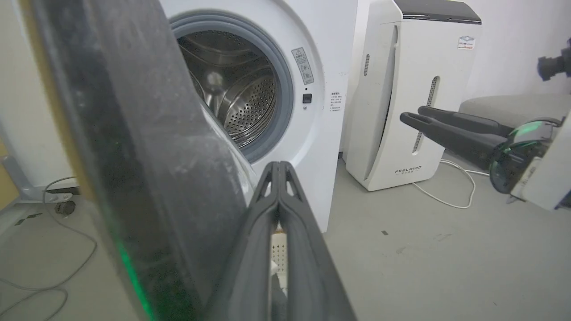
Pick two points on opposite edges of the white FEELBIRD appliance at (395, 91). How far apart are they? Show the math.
Actual size ≈ 40.8 cm
Edge pixels: (357, 84), (459, 105)
Apparent size = sqrt((459 - 357)^2 + (105 - 84)^2) = 104 px
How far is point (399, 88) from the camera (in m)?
0.750
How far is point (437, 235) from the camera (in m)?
0.756
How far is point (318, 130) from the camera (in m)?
0.552
